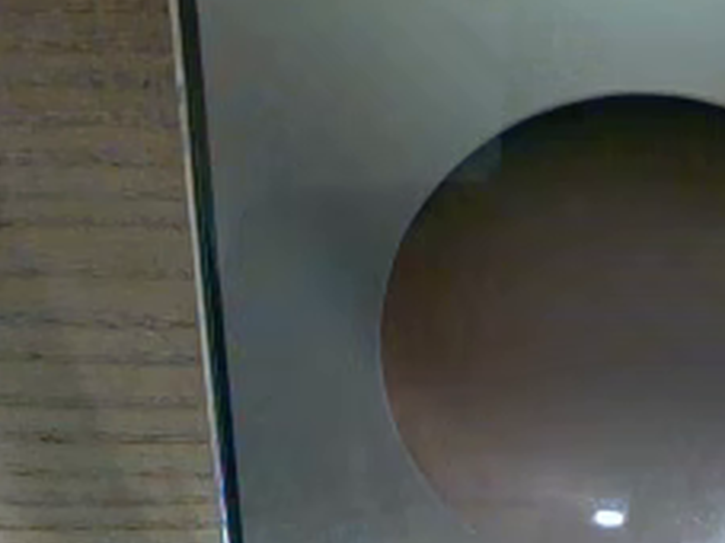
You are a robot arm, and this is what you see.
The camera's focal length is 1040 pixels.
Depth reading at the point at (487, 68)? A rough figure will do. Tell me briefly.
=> Close to 3 inches.
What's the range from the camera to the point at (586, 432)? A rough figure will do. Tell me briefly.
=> It's about 4 inches away.
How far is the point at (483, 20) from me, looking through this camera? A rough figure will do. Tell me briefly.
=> Roughly 3 inches.
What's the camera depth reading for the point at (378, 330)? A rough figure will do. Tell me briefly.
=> Roughly 4 inches.
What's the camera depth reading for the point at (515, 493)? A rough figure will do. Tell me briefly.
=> Its depth is about 4 inches.
